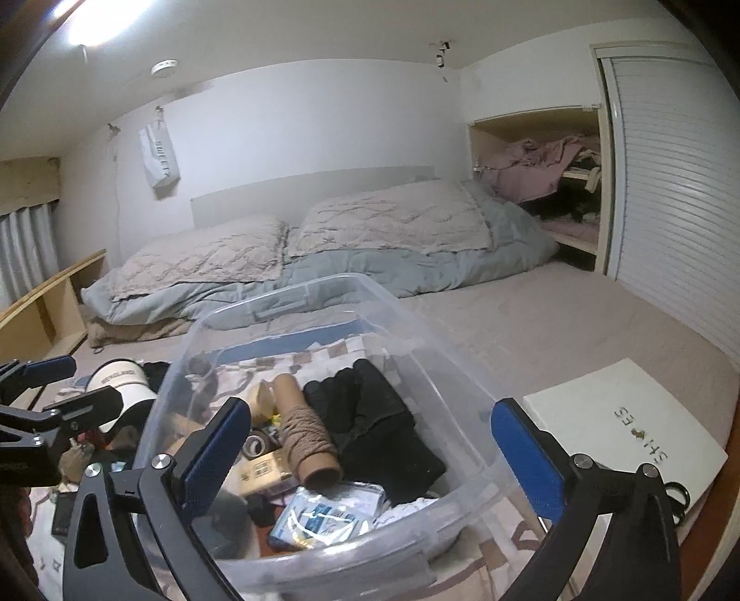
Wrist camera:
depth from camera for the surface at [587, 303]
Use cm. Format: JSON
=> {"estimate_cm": 63.1}
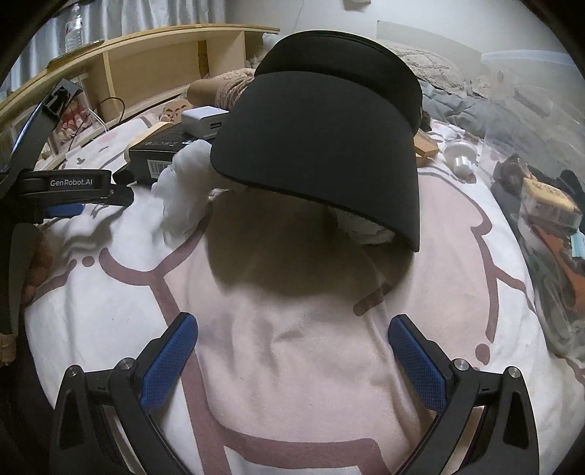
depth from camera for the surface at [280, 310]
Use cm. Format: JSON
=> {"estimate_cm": 10.2}
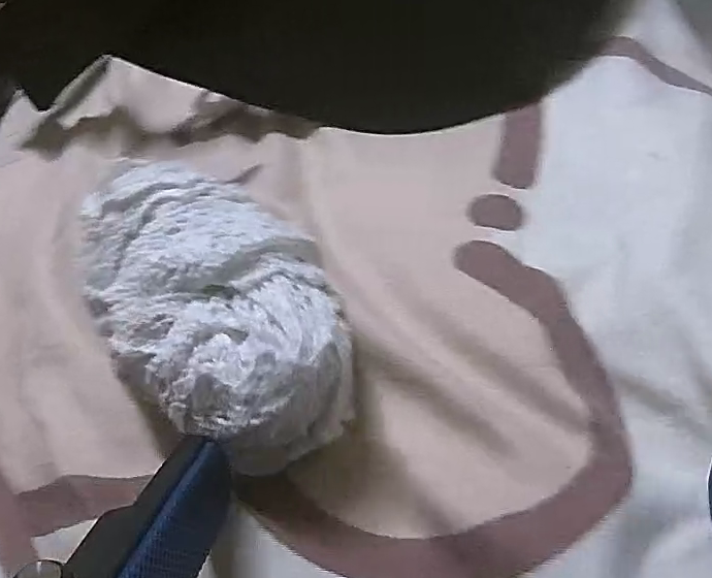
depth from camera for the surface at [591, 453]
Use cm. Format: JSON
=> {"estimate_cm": 11.2}
